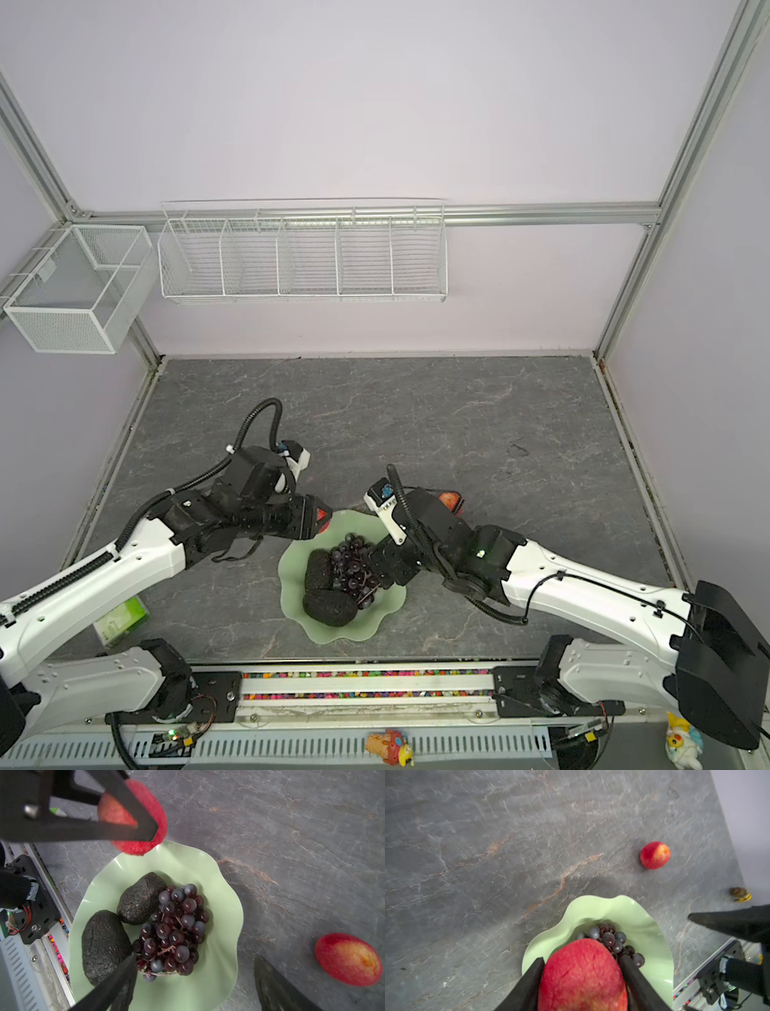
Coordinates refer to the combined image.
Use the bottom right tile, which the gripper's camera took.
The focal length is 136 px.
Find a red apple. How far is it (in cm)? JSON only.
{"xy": [583, 976], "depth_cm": 7.2}
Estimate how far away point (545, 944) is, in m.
0.159
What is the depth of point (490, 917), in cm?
19.0
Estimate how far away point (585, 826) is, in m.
0.260
